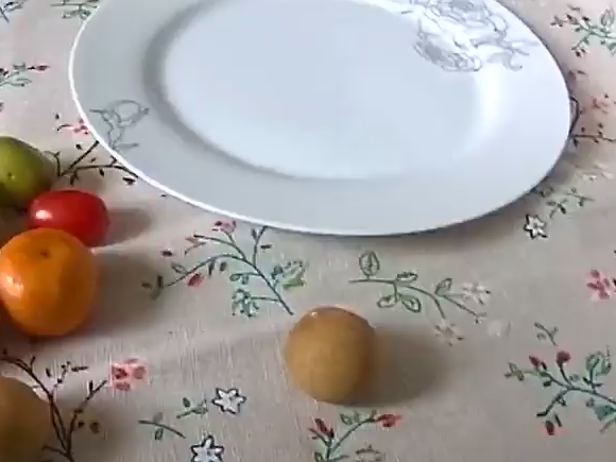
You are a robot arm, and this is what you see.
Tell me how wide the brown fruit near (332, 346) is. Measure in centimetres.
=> 2.5 centimetres.
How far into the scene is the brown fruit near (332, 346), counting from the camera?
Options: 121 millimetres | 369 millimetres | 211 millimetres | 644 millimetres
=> 211 millimetres
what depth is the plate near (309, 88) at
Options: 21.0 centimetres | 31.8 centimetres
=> 31.8 centimetres
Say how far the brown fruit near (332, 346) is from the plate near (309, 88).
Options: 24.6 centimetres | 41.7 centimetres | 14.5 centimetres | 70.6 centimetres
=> 14.5 centimetres
